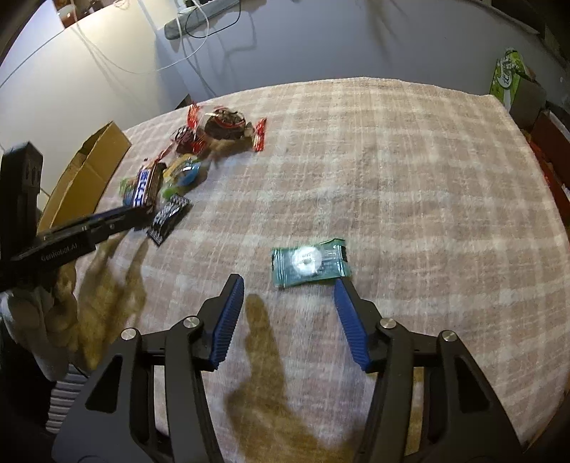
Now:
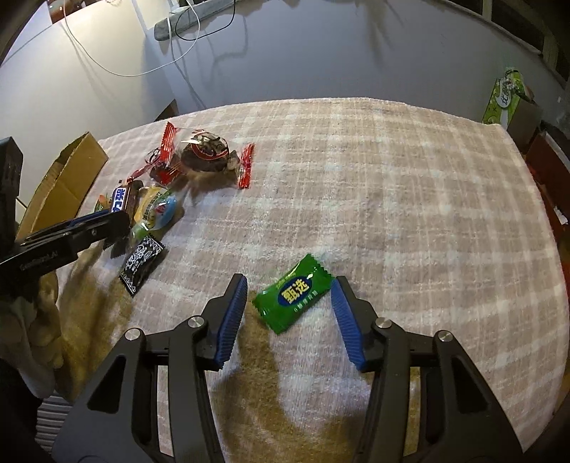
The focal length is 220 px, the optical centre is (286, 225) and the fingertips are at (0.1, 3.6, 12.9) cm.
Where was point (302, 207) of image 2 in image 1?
[308, 161]
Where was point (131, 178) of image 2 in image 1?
[156, 158]
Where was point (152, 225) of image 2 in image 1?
[178, 182]
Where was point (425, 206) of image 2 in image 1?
[415, 157]
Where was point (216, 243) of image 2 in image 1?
[235, 193]
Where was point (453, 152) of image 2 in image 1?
[443, 117]
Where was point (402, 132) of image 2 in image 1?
[395, 102]
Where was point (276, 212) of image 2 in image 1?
[286, 165]
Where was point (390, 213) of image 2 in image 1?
[384, 162]
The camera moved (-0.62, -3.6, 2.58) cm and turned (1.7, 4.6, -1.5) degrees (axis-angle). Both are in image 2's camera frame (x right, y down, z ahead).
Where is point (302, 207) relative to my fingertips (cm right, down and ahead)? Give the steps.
Same point in image 1: (308, 161)
Lens distortion: too large to triangulate
Estimated depth: about 15.6 cm
Right of the camera = (x - centre x) * depth / focal length = (302 - 286) * 15.6 / 220 = 1.1 cm
Down from the camera = (y - centre y) * depth / focal length = (207 - 225) * 15.6 / 220 = -1.3 cm
Offset = (right, down, depth) - fingertips = (1.1, -1.3, 15.6) - (0.1, 3.6, 12.9) = (1.0, -4.9, 2.7) cm
Between the fingers? no
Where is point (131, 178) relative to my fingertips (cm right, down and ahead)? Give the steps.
Same point in image 1: (156, 158)
Lens distortion: too large to triangulate
Estimated depth: about 18.4 cm
Right of the camera: about -16.2 cm
Down from the camera: about -4.9 cm
Offset = (right, down, depth) - fingertips = (-16.2, -4.9, 18.4) - (0.1, 3.6, 12.9) = (-16.3, -8.5, 5.5) cm
Between the fingers? no
